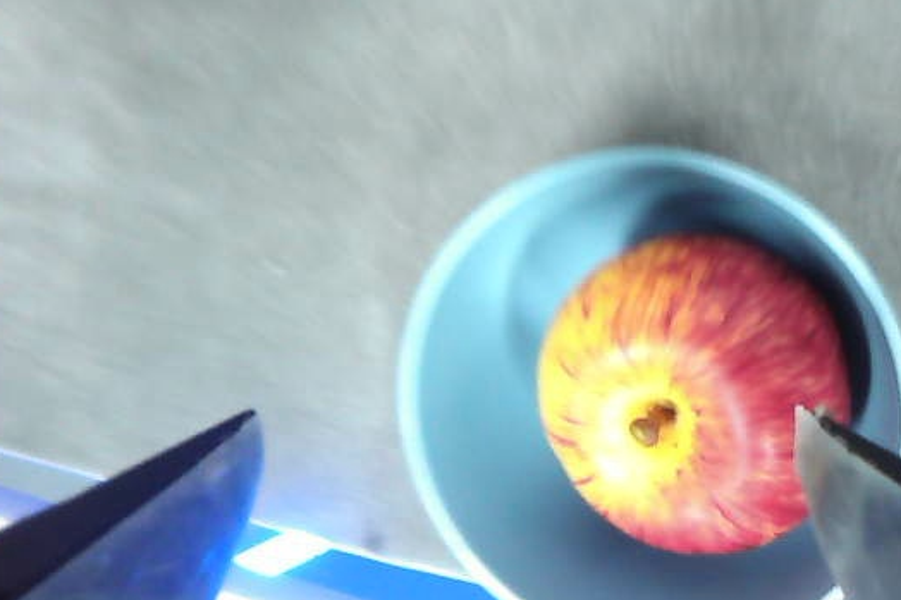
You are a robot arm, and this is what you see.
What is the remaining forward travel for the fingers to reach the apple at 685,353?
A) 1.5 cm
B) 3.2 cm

B) 3.2 cm

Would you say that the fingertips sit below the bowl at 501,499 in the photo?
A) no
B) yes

A) no

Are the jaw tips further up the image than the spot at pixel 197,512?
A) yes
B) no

A) yes

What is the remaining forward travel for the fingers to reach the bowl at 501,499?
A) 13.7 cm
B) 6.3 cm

B) 6.3 cm

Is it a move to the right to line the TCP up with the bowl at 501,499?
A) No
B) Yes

A) No

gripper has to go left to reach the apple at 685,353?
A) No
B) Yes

A) No

